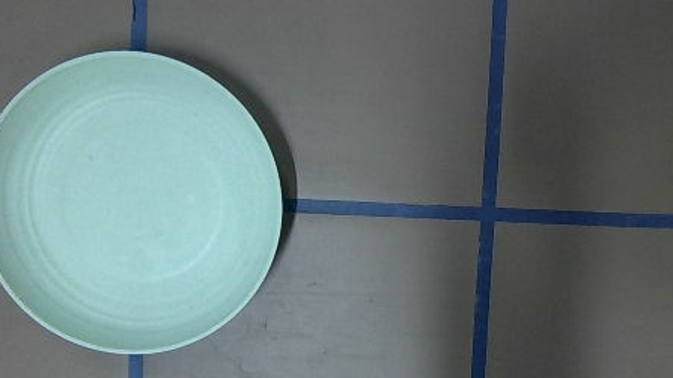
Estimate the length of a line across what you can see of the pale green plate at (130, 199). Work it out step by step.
True size ≈ 20.1 cm
Opposite edges: (128, 53), (128, 351)
Size in the image = 351 - 53 = 298 px
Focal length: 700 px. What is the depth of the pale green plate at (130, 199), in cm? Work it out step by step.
Distance = focal length · true size / size in the image = 700 · 20.1 / 298 = 47.2 cm
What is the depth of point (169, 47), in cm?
47.6
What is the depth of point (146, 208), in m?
0.483
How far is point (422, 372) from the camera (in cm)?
50.2
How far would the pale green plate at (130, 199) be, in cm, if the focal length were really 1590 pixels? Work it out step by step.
Distance = focal length · true size / size in the image = 1590 · 20.1 / 298 = 107.2 cm
